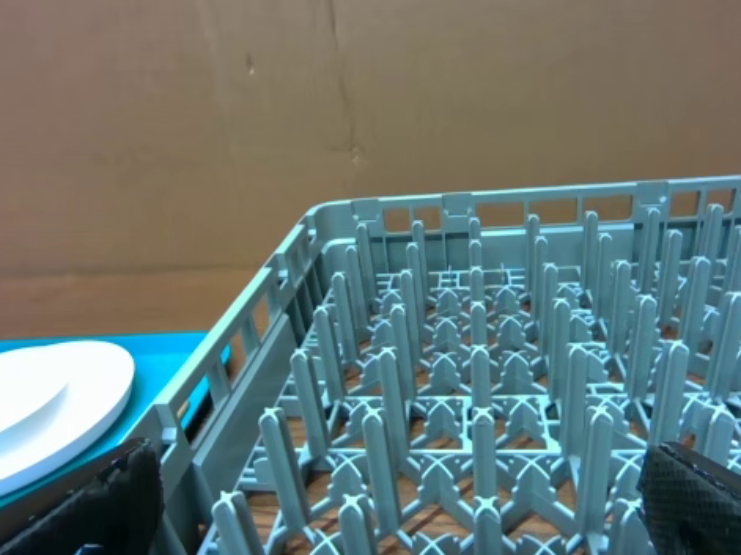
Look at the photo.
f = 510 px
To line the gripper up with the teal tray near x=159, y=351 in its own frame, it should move 22.8cm left and 18.7cm down.
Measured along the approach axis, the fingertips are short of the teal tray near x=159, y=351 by 33.2cm.
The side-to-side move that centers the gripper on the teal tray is 22.8cm left.
